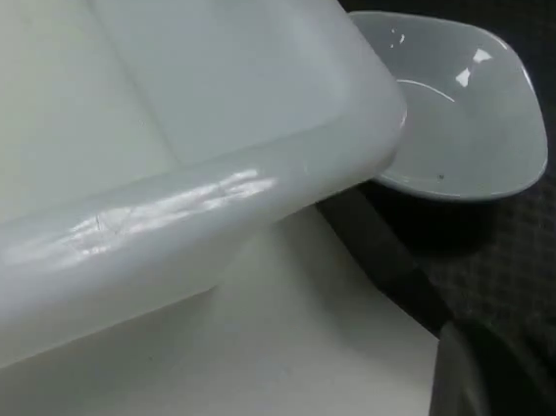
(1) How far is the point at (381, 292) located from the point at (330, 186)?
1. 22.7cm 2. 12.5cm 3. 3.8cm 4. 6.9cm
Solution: 2
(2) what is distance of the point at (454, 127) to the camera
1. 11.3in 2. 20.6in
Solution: 2
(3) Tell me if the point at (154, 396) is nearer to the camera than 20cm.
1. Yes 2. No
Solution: 2
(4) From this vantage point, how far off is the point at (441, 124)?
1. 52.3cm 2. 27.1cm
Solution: 1
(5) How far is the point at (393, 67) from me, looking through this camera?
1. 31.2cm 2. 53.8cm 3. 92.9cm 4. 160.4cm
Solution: 2
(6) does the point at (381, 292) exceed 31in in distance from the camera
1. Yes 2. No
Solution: 2
